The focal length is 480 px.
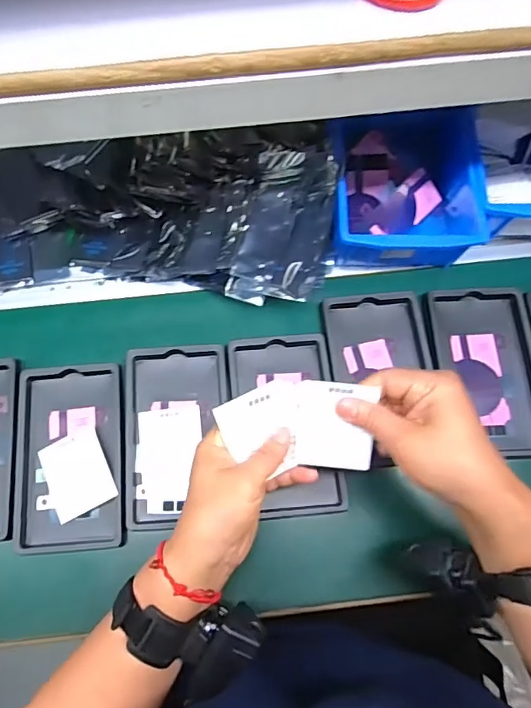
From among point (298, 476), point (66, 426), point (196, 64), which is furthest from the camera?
point (66, 426)

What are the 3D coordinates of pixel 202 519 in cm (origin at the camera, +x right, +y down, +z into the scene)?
(-4.3, 11.2, 32.7)

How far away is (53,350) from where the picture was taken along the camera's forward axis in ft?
1.583

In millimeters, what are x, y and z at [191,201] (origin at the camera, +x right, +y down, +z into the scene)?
(-75, -152, 472)

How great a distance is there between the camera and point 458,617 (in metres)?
0.569

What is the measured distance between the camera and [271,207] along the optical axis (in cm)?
46.3

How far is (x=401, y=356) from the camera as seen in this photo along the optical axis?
481mm

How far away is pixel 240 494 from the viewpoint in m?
0.328

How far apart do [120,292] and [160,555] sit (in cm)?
26.6

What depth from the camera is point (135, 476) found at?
0.419 m

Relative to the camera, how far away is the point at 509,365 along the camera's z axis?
47.9 cm

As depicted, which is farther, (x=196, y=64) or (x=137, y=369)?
(x=137, y=369)

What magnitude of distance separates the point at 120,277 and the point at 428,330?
30.8cm

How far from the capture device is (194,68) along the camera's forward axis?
0.928ft

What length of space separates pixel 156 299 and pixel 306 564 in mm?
297

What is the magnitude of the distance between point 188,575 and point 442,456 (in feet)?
0.605

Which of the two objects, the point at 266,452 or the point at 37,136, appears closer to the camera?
the point at 266,452

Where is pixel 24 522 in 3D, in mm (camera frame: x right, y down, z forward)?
(-207, 144, 400)

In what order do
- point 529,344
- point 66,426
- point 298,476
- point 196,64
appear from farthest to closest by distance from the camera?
point 529,344 > point 66,426 > point 298,476 > point 196,64

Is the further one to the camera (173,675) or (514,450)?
(514,450)

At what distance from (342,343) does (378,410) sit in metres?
0.130

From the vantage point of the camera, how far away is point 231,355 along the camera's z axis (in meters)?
0.446

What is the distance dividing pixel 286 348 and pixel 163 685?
287mm
